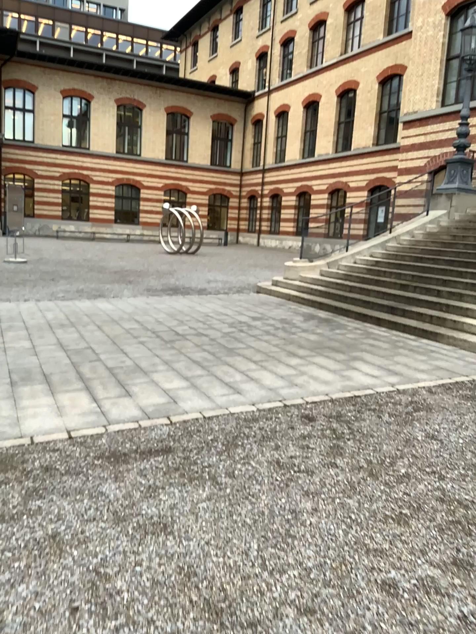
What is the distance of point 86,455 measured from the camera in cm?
340

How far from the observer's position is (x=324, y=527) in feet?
8.68

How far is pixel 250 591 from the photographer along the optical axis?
7.10 ft

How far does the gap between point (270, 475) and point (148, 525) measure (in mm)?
854

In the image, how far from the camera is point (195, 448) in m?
3.56

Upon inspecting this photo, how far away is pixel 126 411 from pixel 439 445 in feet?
7.57

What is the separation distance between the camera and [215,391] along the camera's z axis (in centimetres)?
466

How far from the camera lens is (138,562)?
2326mm

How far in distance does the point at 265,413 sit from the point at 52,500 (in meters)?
1.87

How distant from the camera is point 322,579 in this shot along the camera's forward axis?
226cm

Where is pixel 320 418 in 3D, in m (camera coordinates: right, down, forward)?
(0.65, 0.86, 4.18)

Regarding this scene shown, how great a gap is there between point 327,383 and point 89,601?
10.7 feet

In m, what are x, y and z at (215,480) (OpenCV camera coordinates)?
(-0.13, 1.00, 3.11)

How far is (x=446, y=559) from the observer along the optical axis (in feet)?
7.94

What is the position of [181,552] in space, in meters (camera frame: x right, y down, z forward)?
(-0.25, 1.10, 2.41)

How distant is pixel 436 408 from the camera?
4426mm
